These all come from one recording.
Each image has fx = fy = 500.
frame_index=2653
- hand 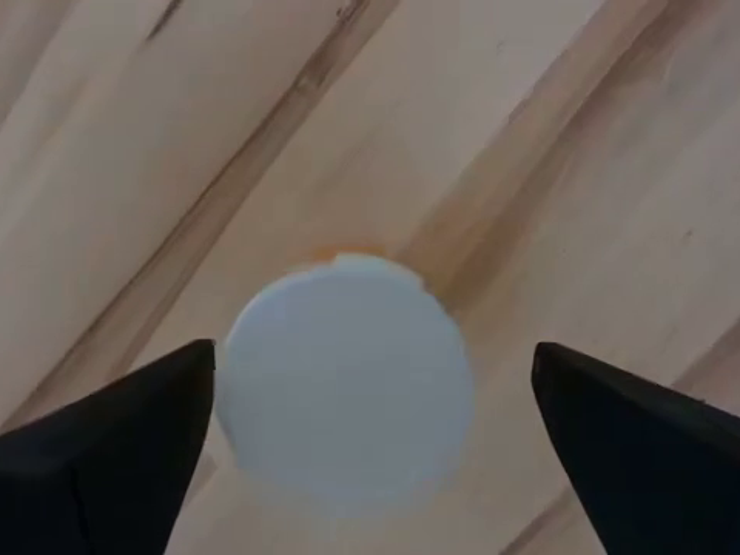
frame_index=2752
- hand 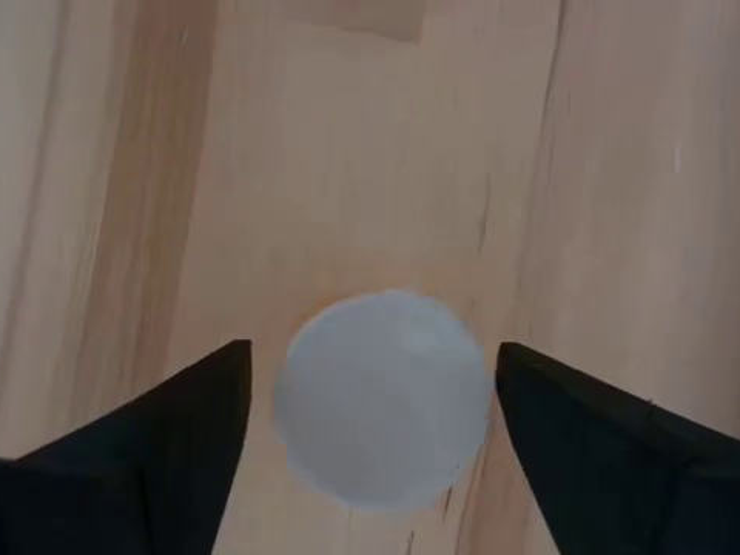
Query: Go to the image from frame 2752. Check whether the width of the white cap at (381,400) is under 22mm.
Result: nope
